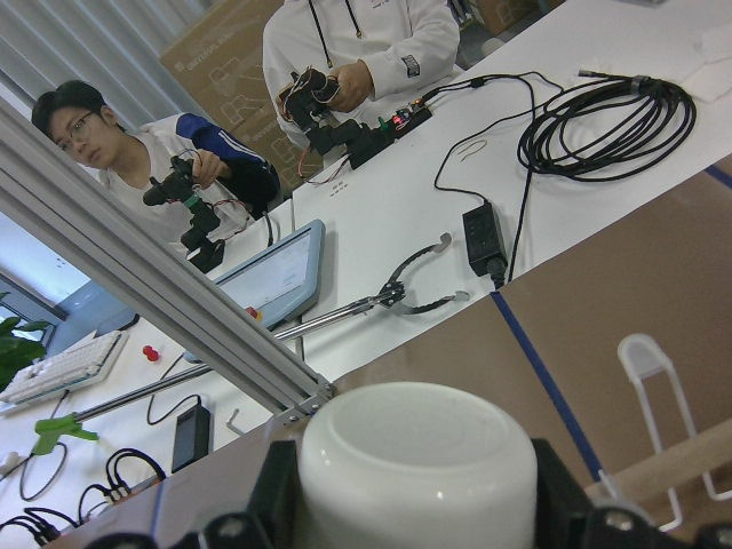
**Does the camera see point (364, 426) at a greater distance than point (127, 325)? Answer yes or no.**
No

**What is the depth value of point (535, 178)? Reply in plain English.**
From the lens, point (535, 178) is about 0.78m away.

**How much more depth does point (382, 181) have than point (406, 431)? Reply in plain English.**
Compared with point (406, 431), point (382, 181) is farther from the lens by 0.90m.

